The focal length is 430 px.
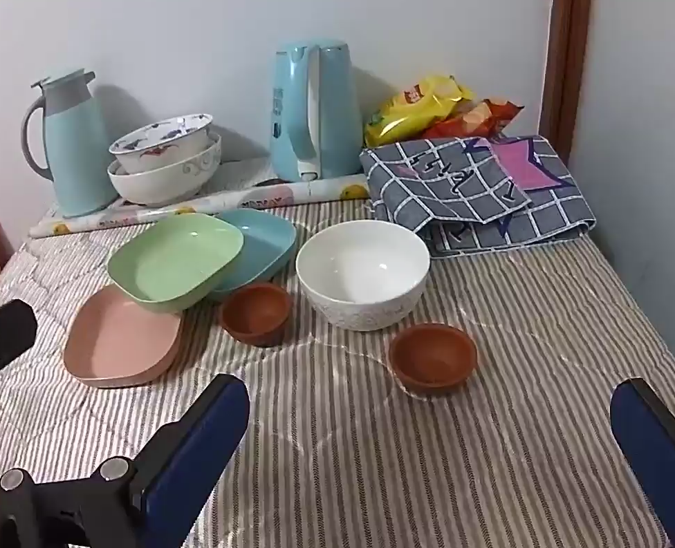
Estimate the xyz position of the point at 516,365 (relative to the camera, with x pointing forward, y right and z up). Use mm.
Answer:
(343, 153, -82)

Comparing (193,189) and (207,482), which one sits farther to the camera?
(193,189)

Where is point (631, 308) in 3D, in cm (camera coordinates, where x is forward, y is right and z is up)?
(37.3, 30.7, -4.1)

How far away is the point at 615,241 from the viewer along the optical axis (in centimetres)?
57.5

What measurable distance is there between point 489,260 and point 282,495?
329mm

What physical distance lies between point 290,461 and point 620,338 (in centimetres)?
32.2

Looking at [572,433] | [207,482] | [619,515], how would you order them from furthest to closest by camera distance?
1. [572,433]
2. [619,515]
3. [207,482]

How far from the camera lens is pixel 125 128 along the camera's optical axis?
699mm

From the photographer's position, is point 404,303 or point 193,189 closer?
point 404,303

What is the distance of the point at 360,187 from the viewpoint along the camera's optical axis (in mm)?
569

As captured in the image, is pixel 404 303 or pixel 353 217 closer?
pixel 404 303

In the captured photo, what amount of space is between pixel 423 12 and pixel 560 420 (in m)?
0.637

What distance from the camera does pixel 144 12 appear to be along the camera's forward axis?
1.898 ft

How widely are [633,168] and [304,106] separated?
1.564 ft

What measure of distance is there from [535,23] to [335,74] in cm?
39.0

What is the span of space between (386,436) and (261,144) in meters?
0.583

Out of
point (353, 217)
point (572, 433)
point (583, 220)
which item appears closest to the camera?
point (572, 433)

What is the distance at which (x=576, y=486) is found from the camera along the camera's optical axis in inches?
9.75

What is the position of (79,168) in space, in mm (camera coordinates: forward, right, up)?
(604, -442, 165)

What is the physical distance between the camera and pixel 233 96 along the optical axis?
68.2cm

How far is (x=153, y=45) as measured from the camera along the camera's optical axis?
617 mm

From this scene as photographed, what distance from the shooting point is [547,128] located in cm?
69.5

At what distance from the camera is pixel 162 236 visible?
18.77 inches
